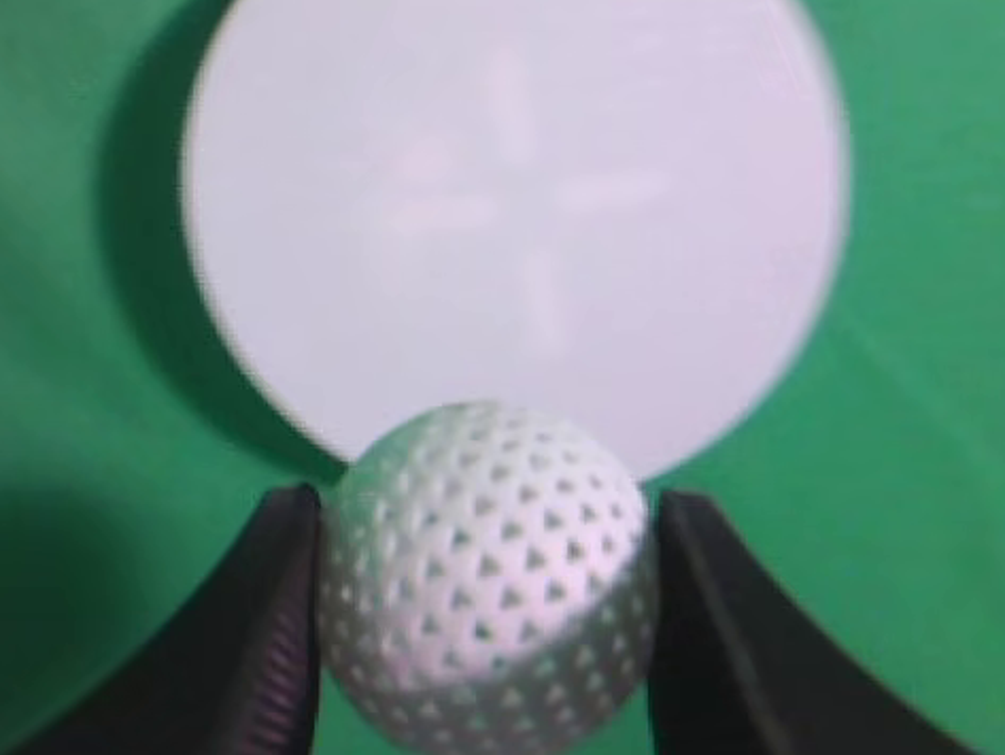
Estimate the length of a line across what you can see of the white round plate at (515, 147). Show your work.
Actual span: about 12.2 cm
Opposite edges: (185, 141), (847, 179)
Apparent span = sqrt((847 - 185)^2 + (179 - 141)^2) = 663 px
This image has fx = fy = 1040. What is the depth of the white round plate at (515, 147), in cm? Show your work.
Depth = focal length * actual span / apparent span = 1040 * 12.2 / 663 = 19.1 cm
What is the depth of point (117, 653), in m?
0.22
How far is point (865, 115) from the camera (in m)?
0.20
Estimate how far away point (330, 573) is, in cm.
10.4
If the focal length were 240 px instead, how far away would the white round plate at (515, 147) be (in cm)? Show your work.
Depth = focal length * actual span / apparent span = 240 * 12.2 / 663 = 4.4 cm
